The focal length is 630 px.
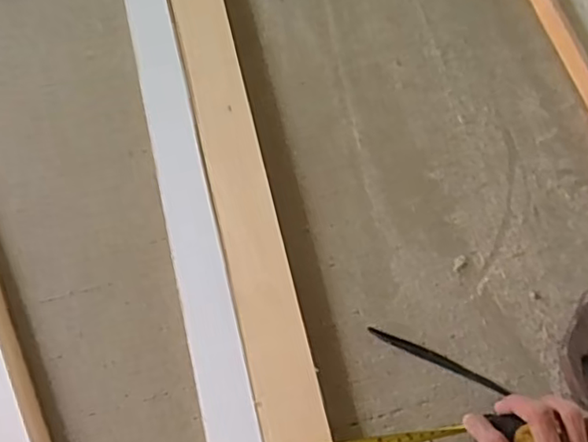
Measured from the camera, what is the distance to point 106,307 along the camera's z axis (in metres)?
0.626

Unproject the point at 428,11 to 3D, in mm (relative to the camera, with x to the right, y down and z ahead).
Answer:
(157, -244, 786)

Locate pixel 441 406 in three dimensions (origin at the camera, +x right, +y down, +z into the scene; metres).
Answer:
(0.137, 0.173, 0.579)

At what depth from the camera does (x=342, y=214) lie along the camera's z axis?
26.46 inches

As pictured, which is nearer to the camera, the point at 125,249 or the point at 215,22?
the point at 125,249

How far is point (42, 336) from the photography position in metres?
0.611

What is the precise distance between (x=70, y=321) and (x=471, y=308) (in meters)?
0.398

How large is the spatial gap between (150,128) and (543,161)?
0.420 m

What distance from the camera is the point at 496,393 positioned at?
57.9 cm

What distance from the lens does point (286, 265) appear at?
630 millimetres

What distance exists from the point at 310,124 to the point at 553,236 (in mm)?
281

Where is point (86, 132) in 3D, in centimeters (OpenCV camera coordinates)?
(-23.5, -9.8, 71.8)

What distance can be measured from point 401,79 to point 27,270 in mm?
460

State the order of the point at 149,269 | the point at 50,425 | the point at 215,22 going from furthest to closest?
the point at 215,22 > the point at 149,269 > the point at 50,425

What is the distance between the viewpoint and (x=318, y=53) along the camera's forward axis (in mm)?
760

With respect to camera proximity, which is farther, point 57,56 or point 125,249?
point 57,56

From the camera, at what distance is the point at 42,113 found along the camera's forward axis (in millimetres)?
732

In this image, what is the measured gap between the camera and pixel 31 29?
777 mm

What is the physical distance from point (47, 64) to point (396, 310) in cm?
49.8

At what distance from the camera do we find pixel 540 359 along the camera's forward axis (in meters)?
0.598

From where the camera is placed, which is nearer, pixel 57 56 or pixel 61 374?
pixel 61 374

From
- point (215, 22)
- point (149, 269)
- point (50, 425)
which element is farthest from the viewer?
point (215, 22)

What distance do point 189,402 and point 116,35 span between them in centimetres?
45.0
